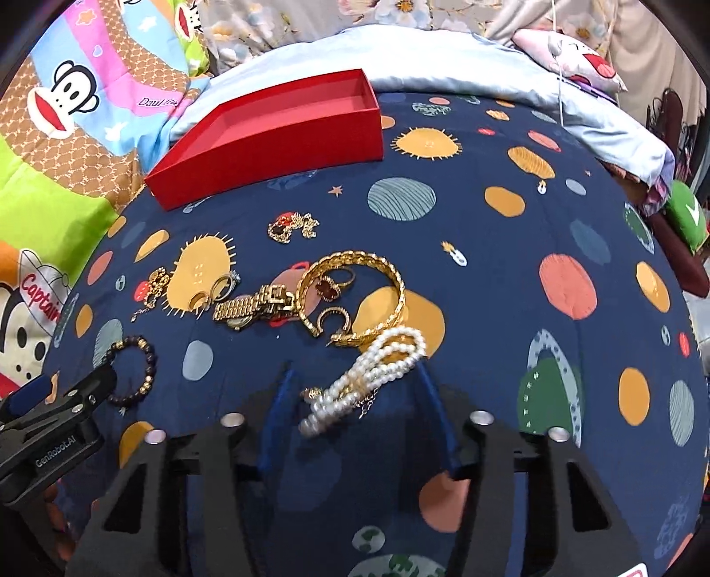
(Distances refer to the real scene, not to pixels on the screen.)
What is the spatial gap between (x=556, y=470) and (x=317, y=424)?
9.4cm

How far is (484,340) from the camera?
0.412ft

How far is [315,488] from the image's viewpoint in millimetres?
99

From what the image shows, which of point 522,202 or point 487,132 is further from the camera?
point 487,132

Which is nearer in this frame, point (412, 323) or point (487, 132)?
point (412, 323)

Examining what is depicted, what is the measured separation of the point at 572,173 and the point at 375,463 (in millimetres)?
314

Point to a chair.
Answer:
(681,257)

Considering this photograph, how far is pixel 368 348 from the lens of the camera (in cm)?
12.3

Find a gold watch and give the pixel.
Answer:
(252, 306)

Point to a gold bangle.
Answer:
[355,292]

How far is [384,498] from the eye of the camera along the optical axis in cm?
9.4

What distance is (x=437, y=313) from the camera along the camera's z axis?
0.14 meters

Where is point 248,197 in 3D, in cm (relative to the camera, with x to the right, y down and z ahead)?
(-9.4, -8.9, 21.6)

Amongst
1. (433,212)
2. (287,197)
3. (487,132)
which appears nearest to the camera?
(433,212)

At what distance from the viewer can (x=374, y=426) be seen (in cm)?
11.3

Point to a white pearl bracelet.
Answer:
(368, 377)

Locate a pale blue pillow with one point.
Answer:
(443, 66)

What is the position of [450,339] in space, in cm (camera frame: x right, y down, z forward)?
(4.6, 2.0, 12.9)

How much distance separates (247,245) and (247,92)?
416 mm

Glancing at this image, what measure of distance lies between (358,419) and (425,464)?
3.7 centimetres

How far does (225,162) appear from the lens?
20.3 centimetres

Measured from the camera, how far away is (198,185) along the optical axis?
0.22 m
